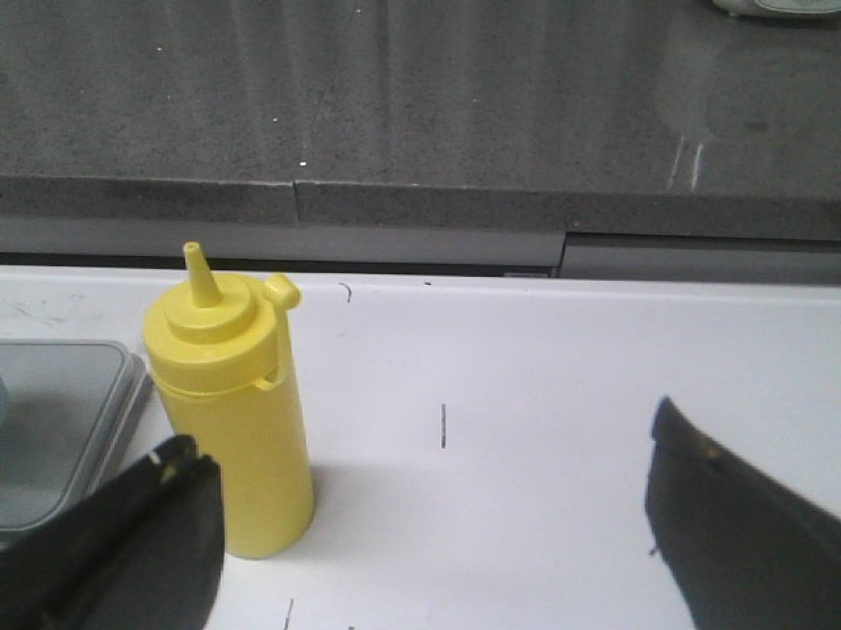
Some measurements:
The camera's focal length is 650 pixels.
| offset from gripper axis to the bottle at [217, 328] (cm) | left by 8.7 and down by 3.5 |
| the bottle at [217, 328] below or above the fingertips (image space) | above |
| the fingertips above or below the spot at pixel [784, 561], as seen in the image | above |
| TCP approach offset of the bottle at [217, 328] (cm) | 15.0 |
